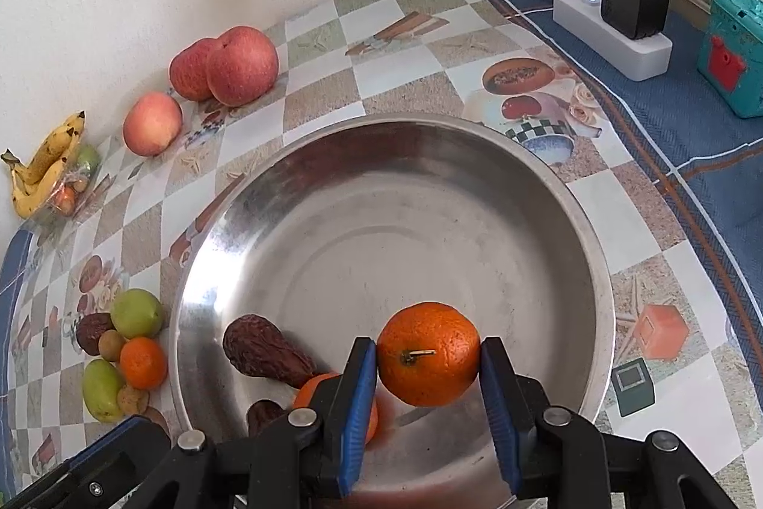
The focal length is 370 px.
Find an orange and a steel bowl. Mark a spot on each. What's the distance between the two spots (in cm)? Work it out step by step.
Orange: at (426, 349), depth ≈ 11.2 cm
Steel bowl: at (370, 218), depth ≈ 21.9 cm
Offset across the image ≈ 6.0 cm
Depth offset = 21.9 - 11.2 = 10.7 cm
Straight-line distance = √(offset across the image² + depth offset²) = √(6.0² + 10.7²) = 12.3 cm
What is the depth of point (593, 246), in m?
0.150
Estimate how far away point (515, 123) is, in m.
0.223
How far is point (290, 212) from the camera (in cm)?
22.6
